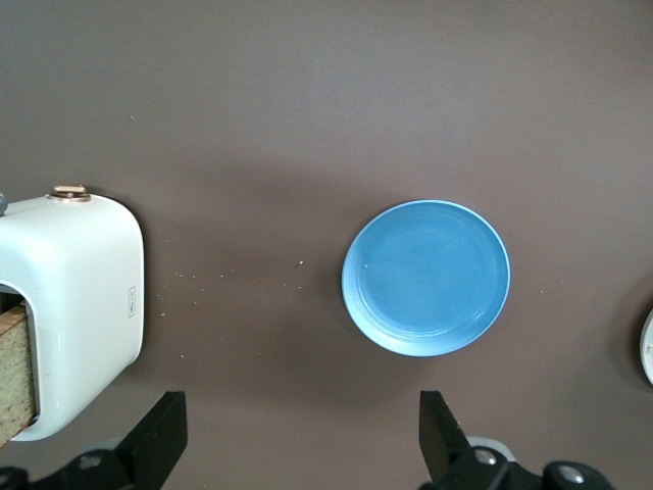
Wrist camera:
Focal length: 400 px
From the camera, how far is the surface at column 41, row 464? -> 0.606 meters
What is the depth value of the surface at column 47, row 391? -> 0.368 meters
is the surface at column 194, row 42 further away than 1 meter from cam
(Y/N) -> N
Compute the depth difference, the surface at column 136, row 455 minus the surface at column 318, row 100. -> -0.328 meters
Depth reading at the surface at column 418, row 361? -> 0.528 meters
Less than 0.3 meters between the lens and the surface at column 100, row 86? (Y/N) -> N
